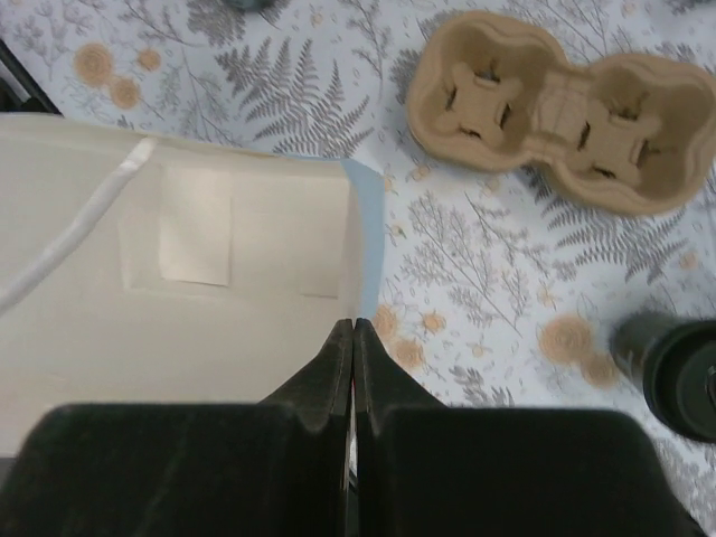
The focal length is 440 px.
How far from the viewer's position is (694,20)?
35.4 cm

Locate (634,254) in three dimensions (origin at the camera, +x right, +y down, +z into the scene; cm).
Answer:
(24.0, -1.6, 37.8)

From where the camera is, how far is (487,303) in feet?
1.300

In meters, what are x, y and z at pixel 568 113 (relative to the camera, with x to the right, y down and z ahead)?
(0.149, -0.113, 0.309)

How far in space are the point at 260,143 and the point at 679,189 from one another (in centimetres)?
33.5

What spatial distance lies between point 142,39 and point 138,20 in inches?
0.68

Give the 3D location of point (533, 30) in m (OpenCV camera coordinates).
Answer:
(0.123, -0.171, 0.307)

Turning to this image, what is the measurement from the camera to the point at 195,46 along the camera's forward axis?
39.9 centimetres

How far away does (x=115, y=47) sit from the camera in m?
0.407

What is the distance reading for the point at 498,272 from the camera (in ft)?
1.287

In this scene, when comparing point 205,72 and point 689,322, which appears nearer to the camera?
point 689,322

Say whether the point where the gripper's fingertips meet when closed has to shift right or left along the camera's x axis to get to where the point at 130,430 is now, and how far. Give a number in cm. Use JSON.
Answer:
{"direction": "left", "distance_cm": 1.6}

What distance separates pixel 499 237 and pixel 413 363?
5.44 inches

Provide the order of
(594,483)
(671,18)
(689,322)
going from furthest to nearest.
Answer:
(671,18)
(689,322)
(594,483)

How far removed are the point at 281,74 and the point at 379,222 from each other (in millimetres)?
160

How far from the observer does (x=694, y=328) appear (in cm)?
28.9

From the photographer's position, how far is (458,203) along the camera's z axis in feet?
1.277

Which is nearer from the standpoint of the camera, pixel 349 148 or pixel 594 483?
pixel 594 483

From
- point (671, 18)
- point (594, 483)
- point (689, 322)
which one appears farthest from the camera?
point (671, 18)

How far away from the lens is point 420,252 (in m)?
0.397

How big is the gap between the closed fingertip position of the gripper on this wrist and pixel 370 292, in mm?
254

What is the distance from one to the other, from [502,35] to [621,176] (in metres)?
0.144

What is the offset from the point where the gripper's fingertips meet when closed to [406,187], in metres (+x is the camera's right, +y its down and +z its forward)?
(0.044, -0.096, 0.243)

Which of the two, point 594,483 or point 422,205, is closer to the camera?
point 594,483

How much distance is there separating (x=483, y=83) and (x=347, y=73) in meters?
0.119

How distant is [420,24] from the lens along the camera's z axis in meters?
0.376

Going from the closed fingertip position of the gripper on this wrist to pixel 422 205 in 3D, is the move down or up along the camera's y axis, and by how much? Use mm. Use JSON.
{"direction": "up", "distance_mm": 80}
